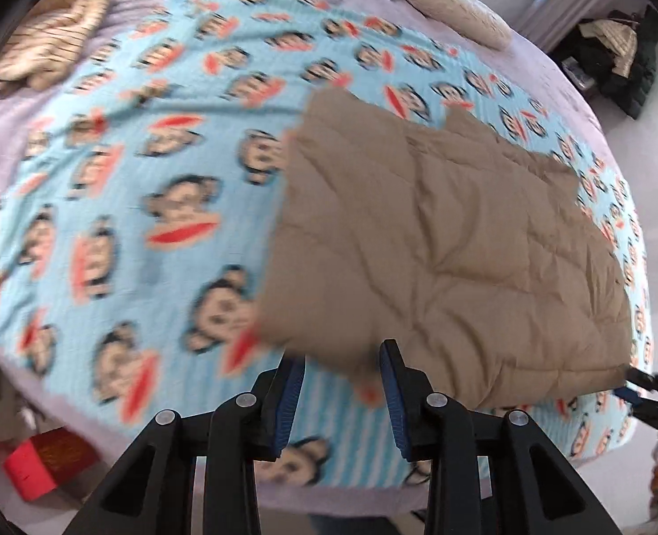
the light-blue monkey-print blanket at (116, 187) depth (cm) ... 21.3
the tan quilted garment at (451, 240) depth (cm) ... 19.4
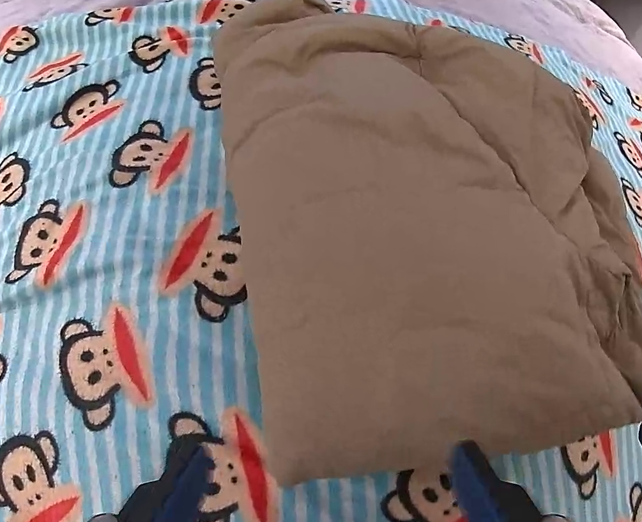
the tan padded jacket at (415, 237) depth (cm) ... 17.5
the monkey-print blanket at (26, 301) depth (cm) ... 23.5
